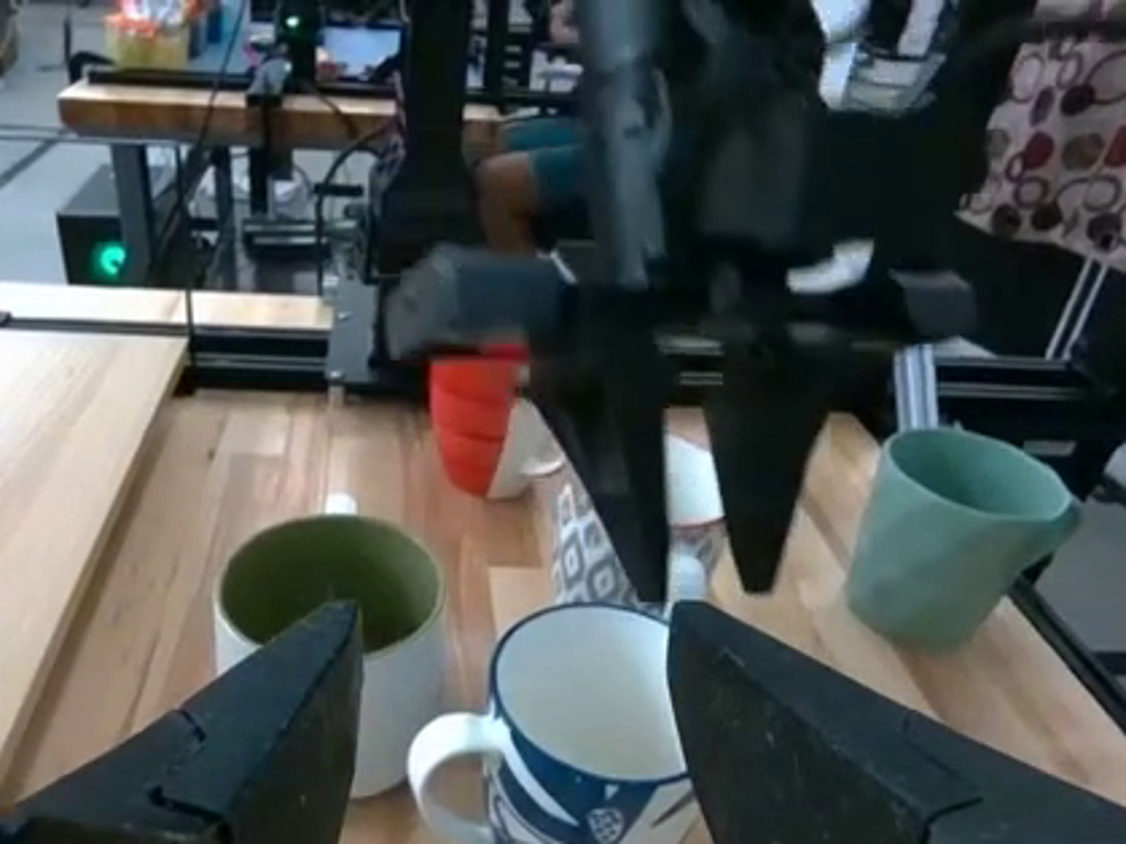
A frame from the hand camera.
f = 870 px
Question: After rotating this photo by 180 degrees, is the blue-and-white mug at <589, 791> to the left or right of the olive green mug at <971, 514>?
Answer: Right.

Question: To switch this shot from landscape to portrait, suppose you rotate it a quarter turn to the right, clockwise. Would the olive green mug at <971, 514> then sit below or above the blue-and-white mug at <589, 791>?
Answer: Below.

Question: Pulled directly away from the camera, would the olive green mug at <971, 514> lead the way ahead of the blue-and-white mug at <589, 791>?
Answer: Yes.

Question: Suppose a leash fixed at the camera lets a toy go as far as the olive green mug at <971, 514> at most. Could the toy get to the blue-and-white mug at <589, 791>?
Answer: Yes.

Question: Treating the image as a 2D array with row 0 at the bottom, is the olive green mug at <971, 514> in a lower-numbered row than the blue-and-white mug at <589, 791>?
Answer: No.

